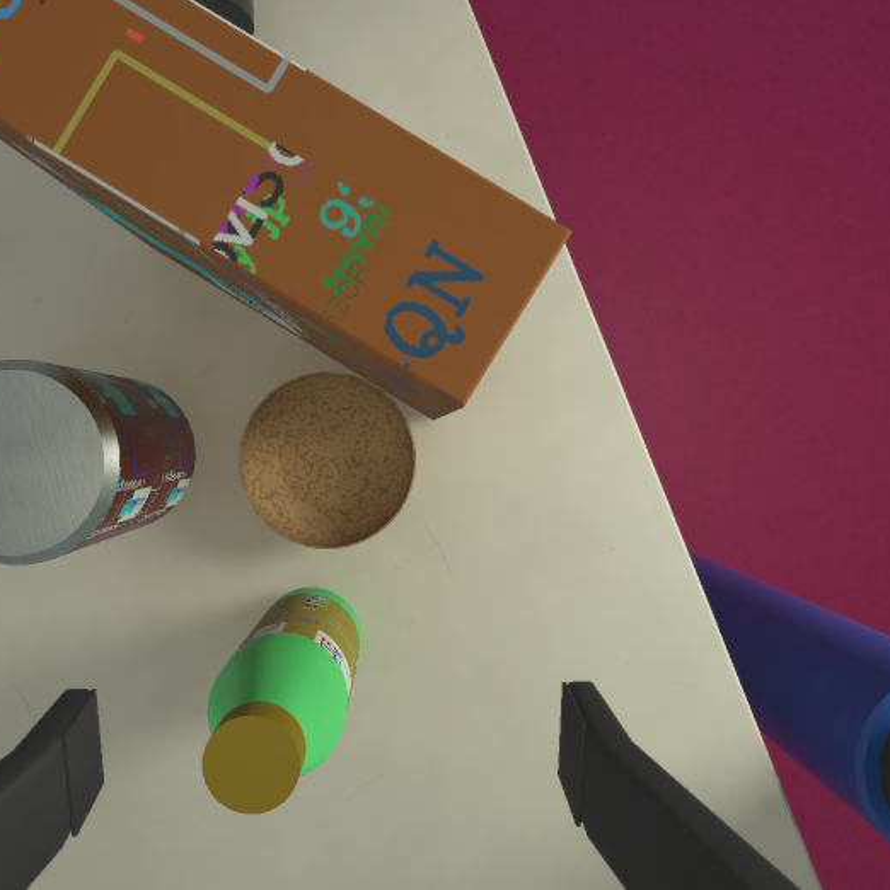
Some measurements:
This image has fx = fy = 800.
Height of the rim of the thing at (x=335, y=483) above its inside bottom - 2 centimetres
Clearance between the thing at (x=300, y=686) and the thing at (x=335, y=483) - 2 centimetres
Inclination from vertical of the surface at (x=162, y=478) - 0°
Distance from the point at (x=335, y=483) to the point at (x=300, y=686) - 13 centimetres
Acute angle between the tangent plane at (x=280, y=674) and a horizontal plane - 68°
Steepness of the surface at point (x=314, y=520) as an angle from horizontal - 34°
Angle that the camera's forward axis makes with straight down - 3°
